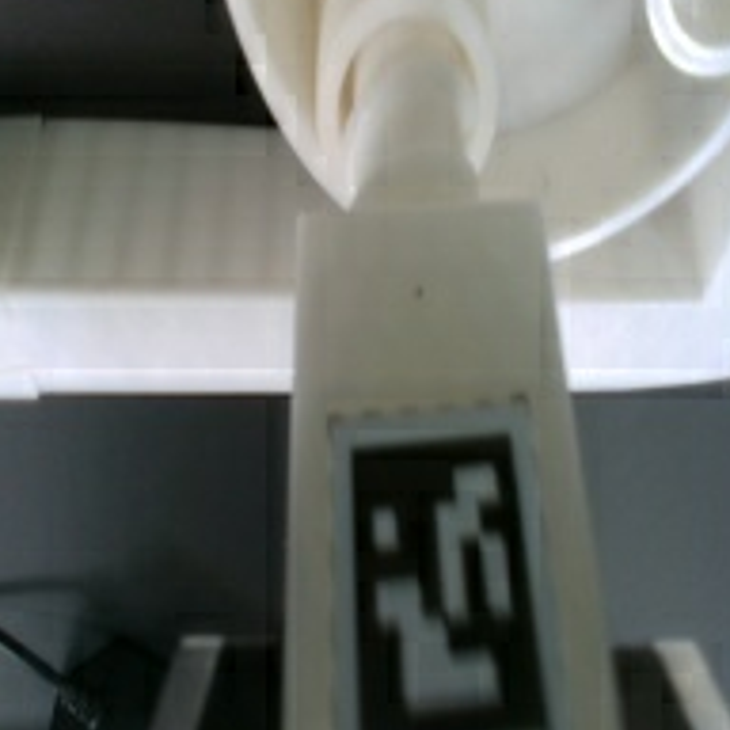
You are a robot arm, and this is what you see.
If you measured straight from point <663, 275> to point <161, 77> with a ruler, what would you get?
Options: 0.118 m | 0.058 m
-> 0.118 m
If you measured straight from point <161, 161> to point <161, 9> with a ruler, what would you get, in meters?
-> 0.020 m
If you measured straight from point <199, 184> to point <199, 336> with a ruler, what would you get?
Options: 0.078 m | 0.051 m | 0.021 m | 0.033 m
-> 0.021 m
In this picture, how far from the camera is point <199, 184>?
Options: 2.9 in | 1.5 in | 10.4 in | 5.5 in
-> 5.5 in
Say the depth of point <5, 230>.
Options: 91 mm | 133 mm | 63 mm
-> 133 mm
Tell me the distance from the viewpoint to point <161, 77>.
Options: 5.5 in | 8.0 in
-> 5.5 in
